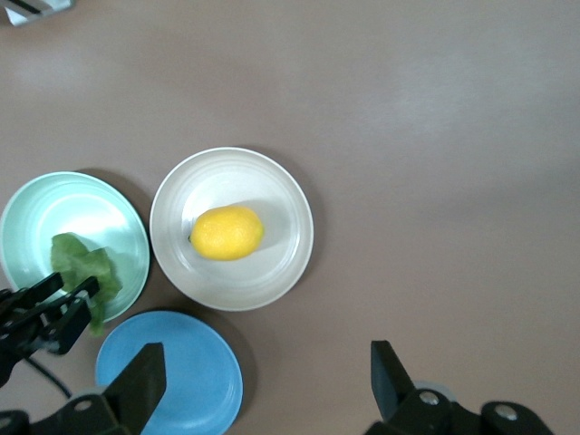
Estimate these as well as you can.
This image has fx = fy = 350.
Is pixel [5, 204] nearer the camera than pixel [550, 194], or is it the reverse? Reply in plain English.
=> Pixel [550, 194], it seems.
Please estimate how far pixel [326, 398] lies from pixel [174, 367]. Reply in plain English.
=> My estimate is 8.2 inches.
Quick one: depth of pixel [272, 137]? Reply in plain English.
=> About 16.9 inches from the camera.
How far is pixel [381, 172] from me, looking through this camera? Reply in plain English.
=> The camera is 16.6 inches from pixel [381, 172].
